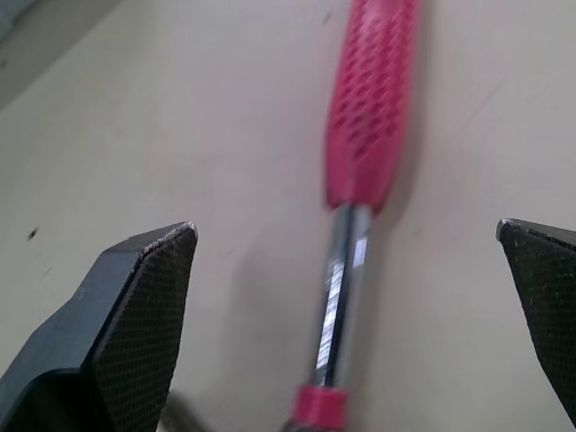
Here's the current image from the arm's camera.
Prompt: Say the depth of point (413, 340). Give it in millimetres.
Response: around 109 millimetres

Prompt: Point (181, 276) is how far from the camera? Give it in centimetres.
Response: around 9.3 centimetres

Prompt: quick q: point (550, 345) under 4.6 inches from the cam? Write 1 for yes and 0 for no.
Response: 1

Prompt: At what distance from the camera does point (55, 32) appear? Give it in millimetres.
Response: around 140 millimetres

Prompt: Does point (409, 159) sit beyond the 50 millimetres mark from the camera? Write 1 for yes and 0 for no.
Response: 1

